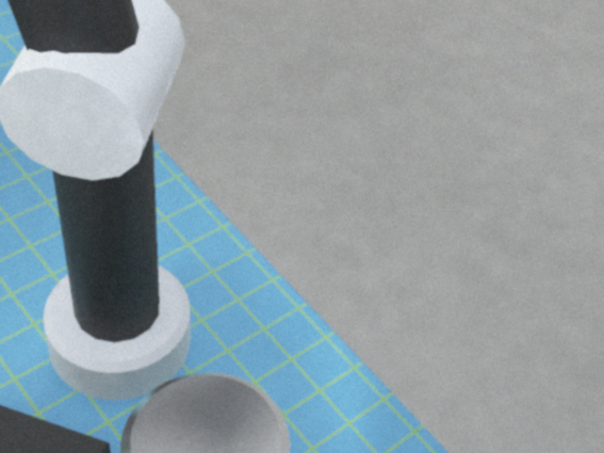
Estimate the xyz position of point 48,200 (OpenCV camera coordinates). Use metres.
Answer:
(-0.157, -0.016, 0.621)

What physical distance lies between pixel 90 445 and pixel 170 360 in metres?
0.06

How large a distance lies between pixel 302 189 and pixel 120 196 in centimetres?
136.9

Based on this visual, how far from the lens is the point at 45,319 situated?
525 mm

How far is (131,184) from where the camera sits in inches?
17.07

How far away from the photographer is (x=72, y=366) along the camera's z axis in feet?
1.68

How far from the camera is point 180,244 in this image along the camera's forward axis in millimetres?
607

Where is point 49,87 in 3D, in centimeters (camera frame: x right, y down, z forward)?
(-9.4, -5.2, 37.5)

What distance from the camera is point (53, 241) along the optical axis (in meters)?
0.60

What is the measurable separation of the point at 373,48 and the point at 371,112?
0.20 m

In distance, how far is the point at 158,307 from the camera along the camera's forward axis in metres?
0.52

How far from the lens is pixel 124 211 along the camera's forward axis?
0.44 meters

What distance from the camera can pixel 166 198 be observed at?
630 mm

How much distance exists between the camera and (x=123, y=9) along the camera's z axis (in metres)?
0.38

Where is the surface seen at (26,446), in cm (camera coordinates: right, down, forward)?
(-13.5, 10.8, 49.3)

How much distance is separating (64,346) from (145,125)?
0.17 m

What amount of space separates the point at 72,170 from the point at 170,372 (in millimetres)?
165
